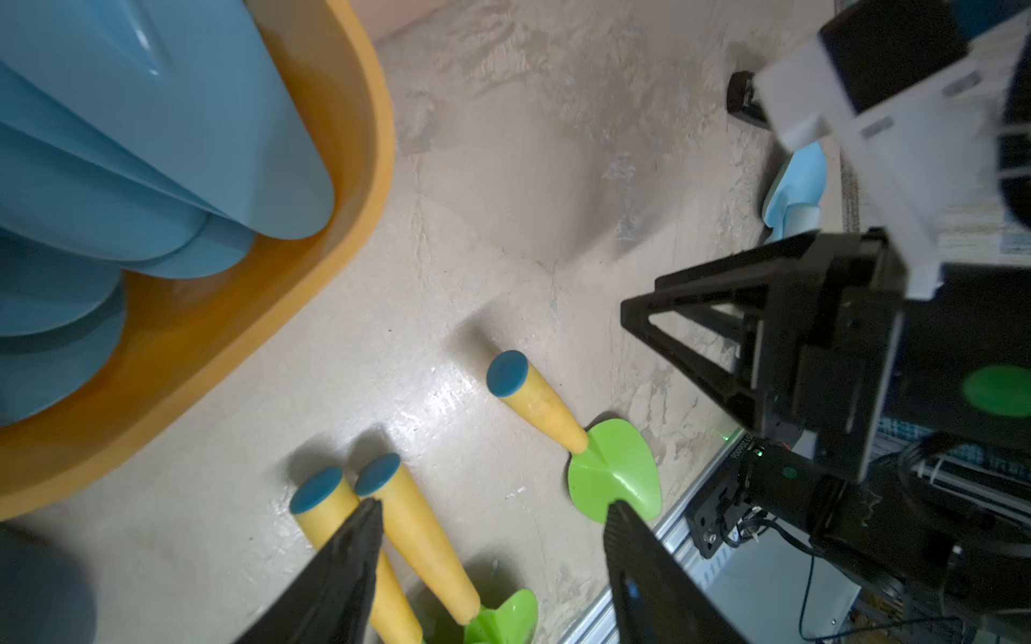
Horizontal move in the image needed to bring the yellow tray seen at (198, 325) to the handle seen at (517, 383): right.
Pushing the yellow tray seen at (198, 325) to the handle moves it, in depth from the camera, farther
